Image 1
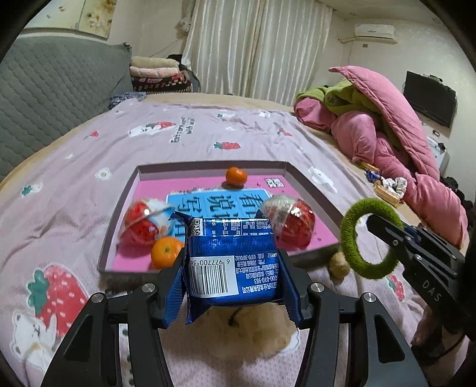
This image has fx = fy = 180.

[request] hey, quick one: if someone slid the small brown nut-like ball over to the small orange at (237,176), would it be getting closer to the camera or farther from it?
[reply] Farther
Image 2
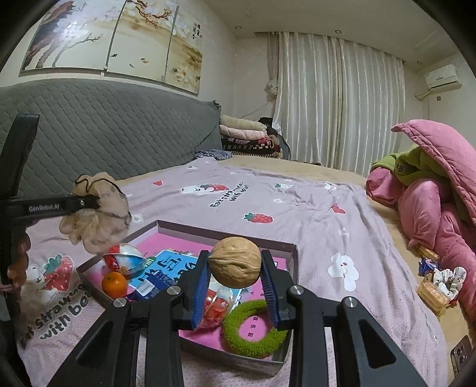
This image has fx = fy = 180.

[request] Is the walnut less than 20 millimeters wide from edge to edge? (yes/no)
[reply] No
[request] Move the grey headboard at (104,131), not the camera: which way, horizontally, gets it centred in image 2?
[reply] Right
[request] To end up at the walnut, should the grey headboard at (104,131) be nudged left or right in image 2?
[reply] Right
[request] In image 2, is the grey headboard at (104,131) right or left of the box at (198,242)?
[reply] Left
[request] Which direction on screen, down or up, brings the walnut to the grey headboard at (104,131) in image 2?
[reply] Up
